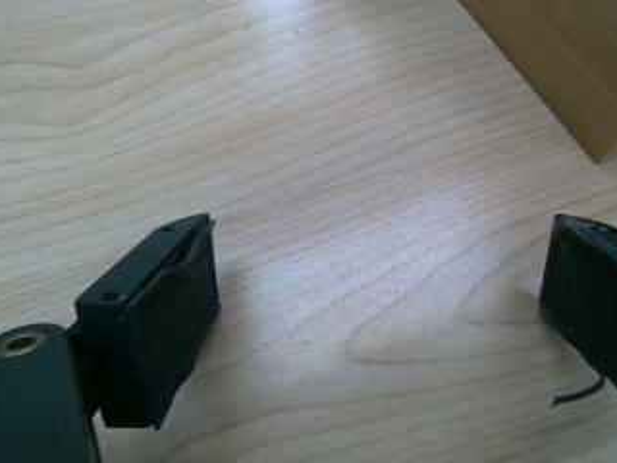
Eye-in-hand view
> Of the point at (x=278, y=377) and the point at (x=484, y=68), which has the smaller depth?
point at (x=278, y=377)
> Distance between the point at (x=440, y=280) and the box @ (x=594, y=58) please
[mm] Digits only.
69
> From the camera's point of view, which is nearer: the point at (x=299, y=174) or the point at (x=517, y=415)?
point at (x=517, y=415)
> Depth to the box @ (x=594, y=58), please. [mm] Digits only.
101
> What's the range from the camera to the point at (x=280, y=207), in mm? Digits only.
113
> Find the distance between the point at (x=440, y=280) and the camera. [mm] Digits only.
101
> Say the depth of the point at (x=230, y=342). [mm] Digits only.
98
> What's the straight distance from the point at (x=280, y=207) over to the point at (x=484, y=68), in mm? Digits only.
82
